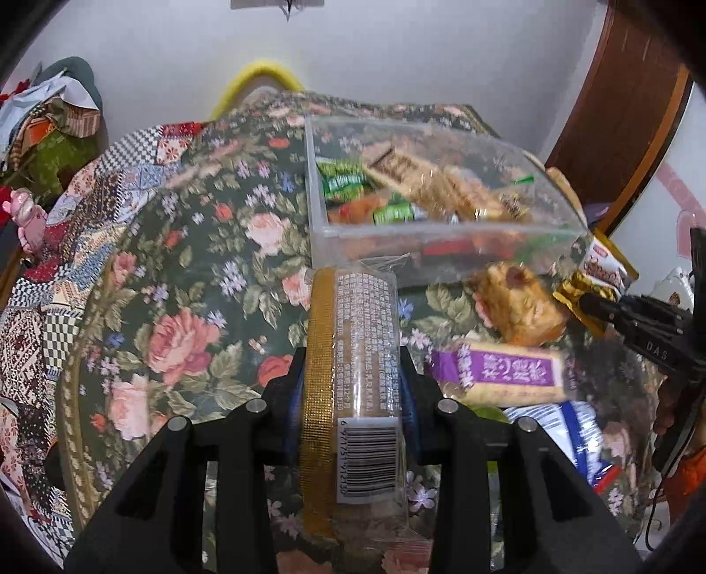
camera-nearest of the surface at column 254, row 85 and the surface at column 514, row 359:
The surface at column 514, row 359
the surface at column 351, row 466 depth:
73 mm
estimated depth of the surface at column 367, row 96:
1178 mm
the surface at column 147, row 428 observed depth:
132 mm
